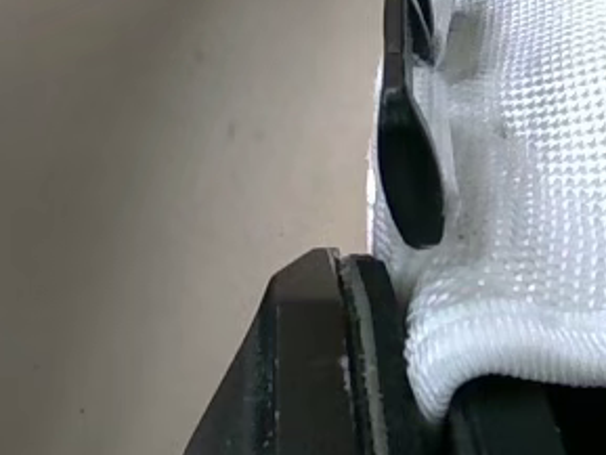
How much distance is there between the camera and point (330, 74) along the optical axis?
5.36 inches

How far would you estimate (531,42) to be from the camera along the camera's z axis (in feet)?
0.308

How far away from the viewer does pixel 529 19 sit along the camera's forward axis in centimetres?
9.7

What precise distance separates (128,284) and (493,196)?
0.058 meters

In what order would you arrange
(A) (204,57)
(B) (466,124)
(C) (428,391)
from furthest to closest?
(A) (204,57) → (B) (466,124) → (C) (428,391)

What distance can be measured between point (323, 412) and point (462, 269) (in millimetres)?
20

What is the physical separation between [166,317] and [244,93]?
0.043m

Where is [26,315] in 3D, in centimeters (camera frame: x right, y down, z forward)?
(-3.9, 1.2, 11.6)

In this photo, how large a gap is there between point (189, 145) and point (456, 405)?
7.9cm

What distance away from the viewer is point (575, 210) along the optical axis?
0.073 meters

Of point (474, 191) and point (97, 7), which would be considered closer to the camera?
point (474, 191)

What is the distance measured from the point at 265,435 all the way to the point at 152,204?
71 mm

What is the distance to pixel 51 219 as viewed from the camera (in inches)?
4.95

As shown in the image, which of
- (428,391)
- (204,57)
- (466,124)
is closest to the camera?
(428,391)

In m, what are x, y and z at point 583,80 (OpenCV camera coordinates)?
(0.029, -0.015, 0.085)

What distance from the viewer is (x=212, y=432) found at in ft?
0.213

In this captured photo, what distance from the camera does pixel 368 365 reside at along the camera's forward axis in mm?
63

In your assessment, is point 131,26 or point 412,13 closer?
point 412,13

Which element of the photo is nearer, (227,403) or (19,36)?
(227,403)

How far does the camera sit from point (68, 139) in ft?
0.446

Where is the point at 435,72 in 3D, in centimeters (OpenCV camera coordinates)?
(1.5, -1.8, 9.5)

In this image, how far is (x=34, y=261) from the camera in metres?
0.121

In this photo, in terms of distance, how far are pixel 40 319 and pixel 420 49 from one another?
63 mm
